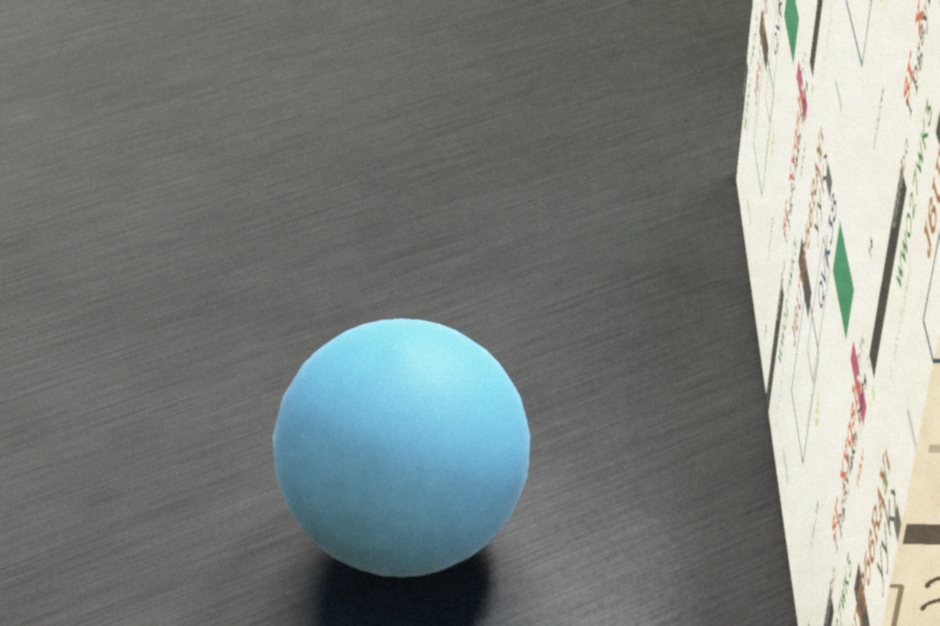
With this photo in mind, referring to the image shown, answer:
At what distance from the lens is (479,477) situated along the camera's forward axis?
0.50 metres

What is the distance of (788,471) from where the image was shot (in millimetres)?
548

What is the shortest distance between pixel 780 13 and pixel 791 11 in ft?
0.07

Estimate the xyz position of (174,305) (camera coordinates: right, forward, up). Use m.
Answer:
(-0.091, 0.629, 0.002)

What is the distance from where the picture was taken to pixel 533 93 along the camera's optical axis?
72.6 centimetres

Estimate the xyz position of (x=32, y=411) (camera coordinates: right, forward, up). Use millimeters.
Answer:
(-127, 590, -29)

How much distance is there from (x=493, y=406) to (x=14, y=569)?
0.14m

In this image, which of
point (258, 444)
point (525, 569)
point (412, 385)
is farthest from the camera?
point (258, 444)

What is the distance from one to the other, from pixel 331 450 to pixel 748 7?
344mm

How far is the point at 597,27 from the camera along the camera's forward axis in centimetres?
76.2

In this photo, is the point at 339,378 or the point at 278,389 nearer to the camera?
the point at 339,378

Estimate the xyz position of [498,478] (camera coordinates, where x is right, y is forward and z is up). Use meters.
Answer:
(0.007, 0.508, -0.041)

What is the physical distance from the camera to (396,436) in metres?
0.50

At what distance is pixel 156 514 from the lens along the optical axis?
1.826 ft

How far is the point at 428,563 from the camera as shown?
0.51m

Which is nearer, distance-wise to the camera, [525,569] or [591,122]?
[525,569]

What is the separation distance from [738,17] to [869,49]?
0.33 metres

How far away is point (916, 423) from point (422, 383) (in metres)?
0.15

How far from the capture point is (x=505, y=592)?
53.5cm

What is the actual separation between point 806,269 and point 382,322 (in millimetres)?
110

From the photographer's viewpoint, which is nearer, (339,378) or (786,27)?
(339,378)

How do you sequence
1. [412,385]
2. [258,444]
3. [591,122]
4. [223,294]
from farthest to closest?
[591,122]
[223,294]
[258,444]
[412,385]

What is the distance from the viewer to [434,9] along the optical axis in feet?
2.53
